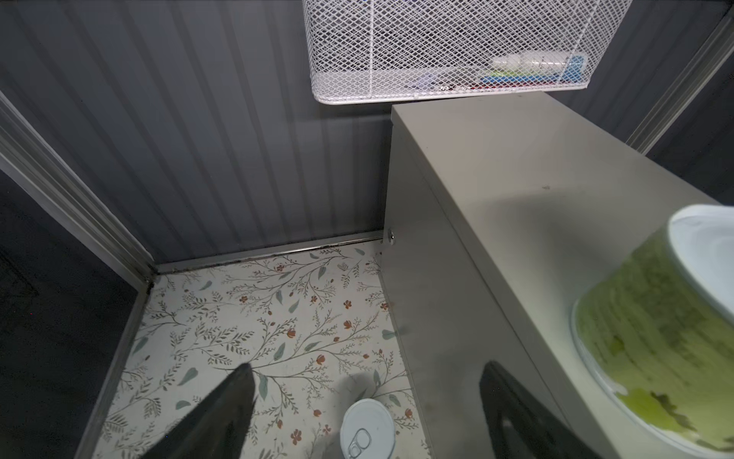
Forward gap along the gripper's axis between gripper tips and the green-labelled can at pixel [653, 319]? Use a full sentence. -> The gripper's remaining advance to be level with the green-labelled can at pixel [653, 319] is 1.0 cm.
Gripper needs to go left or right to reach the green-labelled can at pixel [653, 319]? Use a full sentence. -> The side of the gripper that the green-labelled can at pixel [653, 319] is on is the right.
